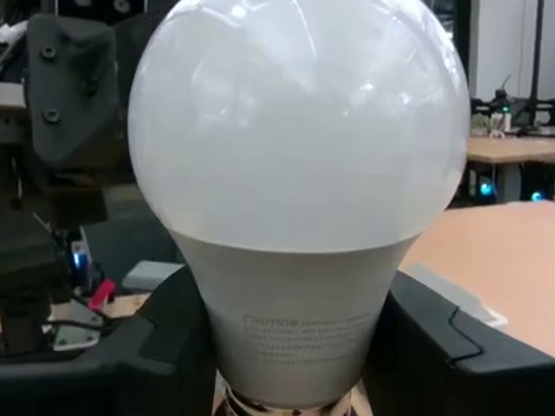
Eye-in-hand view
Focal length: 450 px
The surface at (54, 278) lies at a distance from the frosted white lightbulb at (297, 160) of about 51.4 centimeters.
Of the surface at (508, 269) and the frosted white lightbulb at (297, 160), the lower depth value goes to the frosted white lightbulb at (297, 160).
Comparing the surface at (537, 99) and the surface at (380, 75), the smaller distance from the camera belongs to the surface at (380, 75).
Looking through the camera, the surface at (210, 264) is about 6.9 centimeters away.
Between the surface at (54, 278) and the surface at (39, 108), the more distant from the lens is the surface at (54, 278).
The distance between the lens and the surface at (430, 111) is 6.4 centimeters.
